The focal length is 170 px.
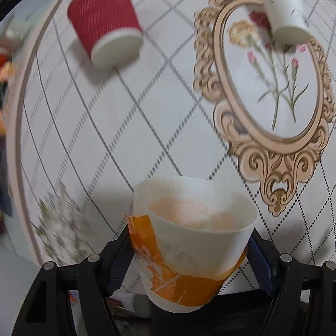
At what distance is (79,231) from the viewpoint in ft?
0.690

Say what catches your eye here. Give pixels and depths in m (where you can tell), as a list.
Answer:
- round table (159, 145): 0.182 m
- orange band (187, 288)

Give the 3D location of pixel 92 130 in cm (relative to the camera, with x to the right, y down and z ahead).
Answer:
(-9.5, -4.7, 19.1)

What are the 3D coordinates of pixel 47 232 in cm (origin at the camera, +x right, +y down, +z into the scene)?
(-21.3, 10.4, 22.2)

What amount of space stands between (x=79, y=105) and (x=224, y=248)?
0.223 metres

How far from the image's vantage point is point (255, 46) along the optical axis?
153 mm

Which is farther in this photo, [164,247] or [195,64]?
[195,64]

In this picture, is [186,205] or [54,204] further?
[54,204]

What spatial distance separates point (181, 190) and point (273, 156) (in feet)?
0.386

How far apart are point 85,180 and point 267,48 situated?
291 mm

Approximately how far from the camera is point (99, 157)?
193mm

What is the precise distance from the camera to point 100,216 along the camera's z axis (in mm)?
202

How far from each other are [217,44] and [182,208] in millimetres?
192

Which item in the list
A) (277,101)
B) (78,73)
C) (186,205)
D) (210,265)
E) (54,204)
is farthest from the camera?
(54,204)

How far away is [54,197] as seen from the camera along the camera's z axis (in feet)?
0.689

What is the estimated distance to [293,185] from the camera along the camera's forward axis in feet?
0.547

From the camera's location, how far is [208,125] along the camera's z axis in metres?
0.173

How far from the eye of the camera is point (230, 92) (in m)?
0.166
